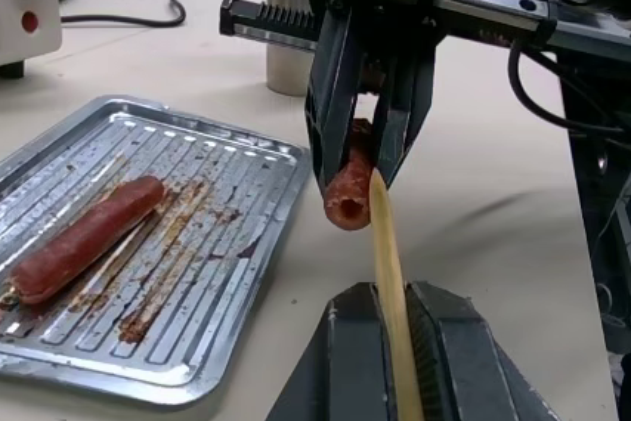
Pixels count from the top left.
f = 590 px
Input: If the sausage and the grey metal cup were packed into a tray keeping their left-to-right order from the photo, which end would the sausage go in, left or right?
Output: Left.
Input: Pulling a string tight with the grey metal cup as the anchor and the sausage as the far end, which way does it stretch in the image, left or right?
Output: Left.
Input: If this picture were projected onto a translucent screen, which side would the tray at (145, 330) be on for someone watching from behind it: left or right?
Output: Right.
